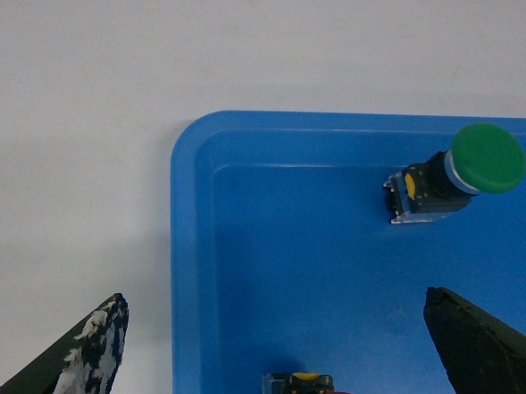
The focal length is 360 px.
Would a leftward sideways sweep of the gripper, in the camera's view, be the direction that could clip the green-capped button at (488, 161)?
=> no
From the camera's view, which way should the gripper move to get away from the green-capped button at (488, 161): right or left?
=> left
